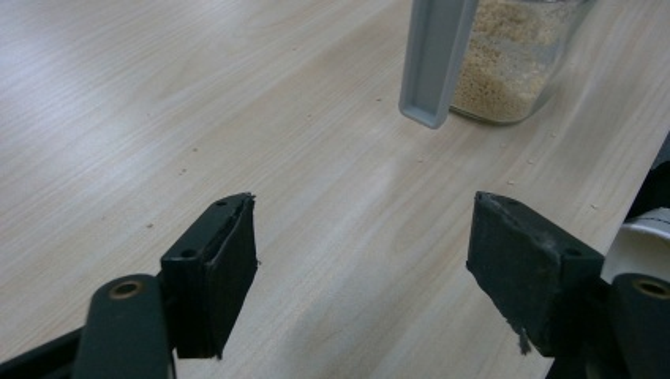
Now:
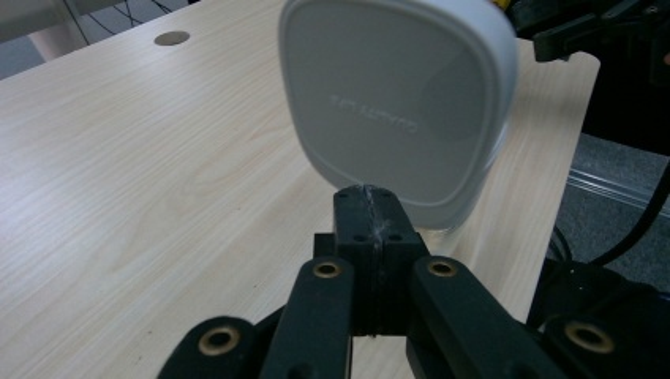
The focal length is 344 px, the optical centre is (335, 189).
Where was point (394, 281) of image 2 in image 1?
on the gripper
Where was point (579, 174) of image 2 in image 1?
out of view
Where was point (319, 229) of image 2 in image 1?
[386, 68]
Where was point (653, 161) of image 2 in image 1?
out of view
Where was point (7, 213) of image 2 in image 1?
[64, 50]
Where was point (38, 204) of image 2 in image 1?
[92, 43]
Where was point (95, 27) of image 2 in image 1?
out of view
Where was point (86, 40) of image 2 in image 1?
out of view
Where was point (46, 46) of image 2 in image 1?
out of view
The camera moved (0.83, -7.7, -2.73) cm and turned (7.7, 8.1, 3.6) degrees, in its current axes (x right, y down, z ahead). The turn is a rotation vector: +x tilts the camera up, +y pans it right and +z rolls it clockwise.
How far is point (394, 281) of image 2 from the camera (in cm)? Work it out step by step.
Match in image 1: it moves with the camera, so can't triangulate
Depth by eye ≈ 8.4 cm
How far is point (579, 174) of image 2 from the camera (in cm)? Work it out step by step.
Match in image 1: out of view, so can't triangulate
Depth by eye ≈ 116.3 cm
